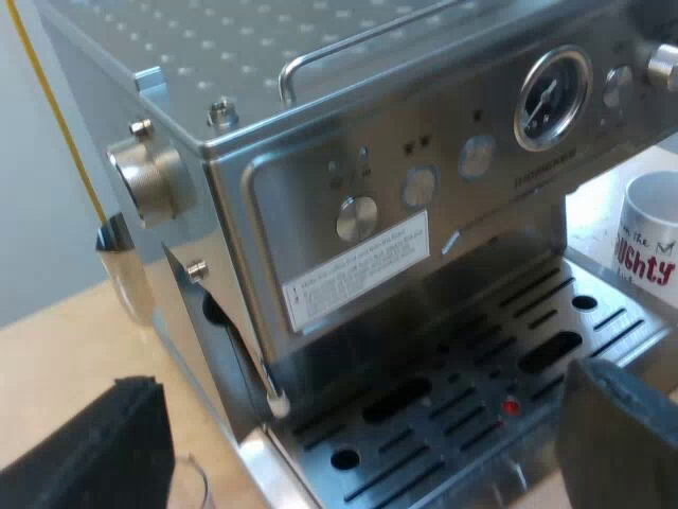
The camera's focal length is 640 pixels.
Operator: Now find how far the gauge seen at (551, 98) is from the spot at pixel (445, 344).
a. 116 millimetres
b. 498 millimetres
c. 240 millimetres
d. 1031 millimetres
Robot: c.
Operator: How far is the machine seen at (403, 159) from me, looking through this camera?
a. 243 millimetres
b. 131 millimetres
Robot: a.
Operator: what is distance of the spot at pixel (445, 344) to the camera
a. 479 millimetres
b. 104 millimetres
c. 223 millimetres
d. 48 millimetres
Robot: a.
